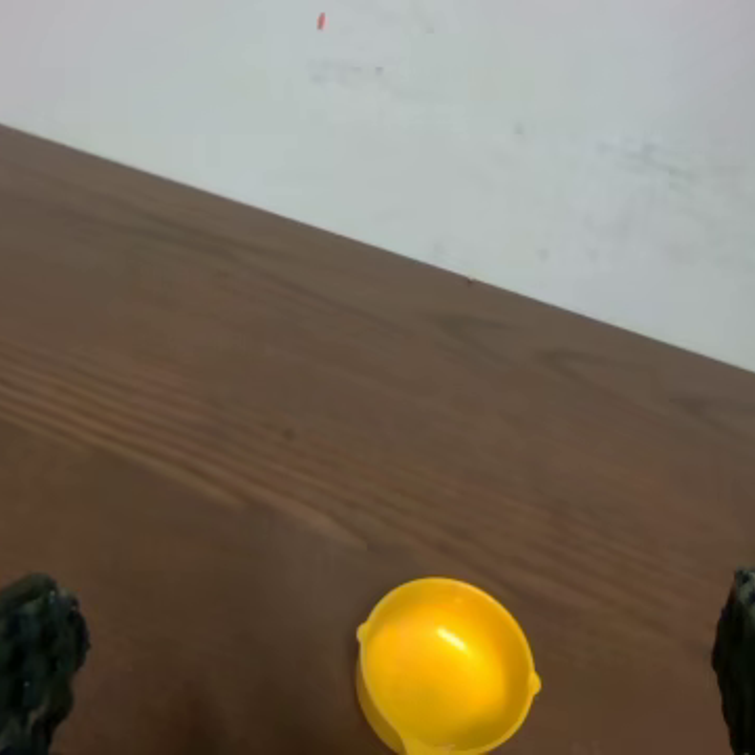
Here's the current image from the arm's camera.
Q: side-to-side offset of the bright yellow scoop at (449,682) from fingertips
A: Right 17 millimetres
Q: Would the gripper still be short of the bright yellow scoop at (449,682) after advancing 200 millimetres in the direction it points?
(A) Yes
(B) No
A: (B) No
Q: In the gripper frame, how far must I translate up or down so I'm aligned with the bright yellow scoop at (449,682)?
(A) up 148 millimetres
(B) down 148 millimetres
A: (B) down 148 millimetres
